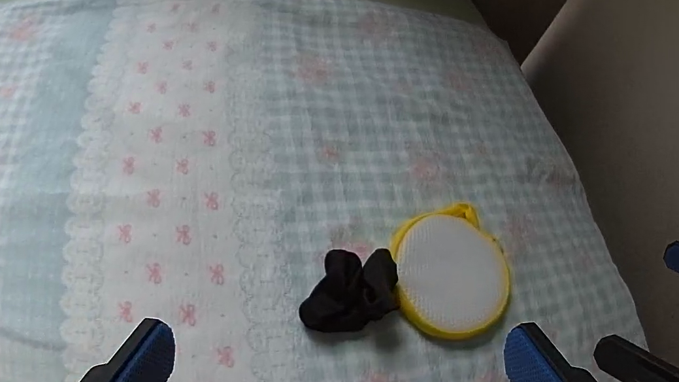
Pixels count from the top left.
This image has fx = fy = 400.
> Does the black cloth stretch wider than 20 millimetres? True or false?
true
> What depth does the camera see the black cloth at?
about 274 millimetres
